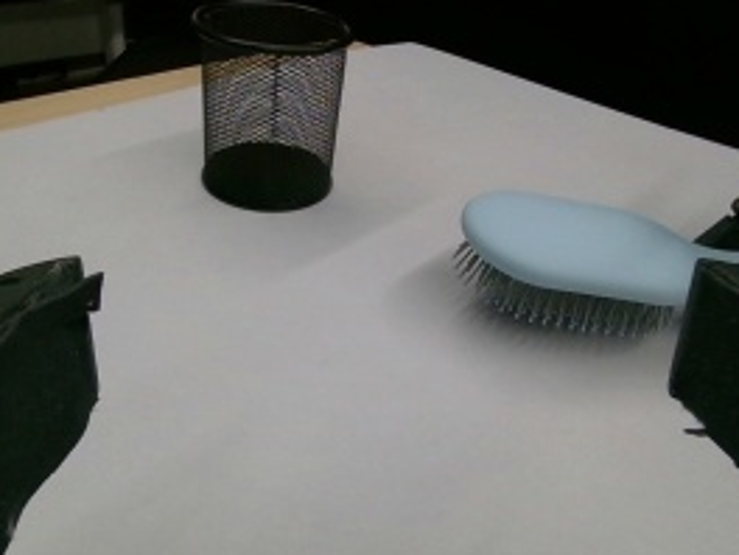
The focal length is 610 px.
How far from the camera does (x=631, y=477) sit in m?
0.24

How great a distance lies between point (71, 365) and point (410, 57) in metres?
0.64

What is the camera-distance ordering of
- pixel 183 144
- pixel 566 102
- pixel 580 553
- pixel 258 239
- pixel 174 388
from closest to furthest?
pixel 580 553
pixel 174 388
pixel 258 239
pixel 183 144
pixel 566 102

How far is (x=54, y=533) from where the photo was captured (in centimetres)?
18.6

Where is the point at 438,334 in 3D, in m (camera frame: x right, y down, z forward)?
(0.032, 0.027, 0.293)

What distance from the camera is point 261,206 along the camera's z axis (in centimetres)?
36.0

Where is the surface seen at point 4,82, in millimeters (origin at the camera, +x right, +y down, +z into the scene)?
(-1161, -618, 1873)

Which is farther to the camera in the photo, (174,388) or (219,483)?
(174,388)

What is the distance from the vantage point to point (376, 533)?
20.4cm

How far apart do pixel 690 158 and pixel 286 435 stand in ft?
1.51

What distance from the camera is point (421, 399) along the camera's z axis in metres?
0.26

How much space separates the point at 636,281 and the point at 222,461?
0.20 meters

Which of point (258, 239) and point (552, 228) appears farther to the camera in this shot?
point (258, 239)

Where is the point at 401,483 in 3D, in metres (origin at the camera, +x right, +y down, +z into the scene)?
(0.012, 0.075, 0.221)

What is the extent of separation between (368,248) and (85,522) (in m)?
0.20

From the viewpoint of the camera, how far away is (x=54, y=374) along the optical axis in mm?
75

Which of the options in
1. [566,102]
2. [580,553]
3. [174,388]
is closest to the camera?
[580,553]

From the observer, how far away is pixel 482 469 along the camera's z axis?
232mm

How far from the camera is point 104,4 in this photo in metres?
1.62

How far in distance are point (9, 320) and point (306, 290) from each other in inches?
9.41

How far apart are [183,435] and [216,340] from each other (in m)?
0.05

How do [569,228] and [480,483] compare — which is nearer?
[480,483]

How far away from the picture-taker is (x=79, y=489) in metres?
0.20
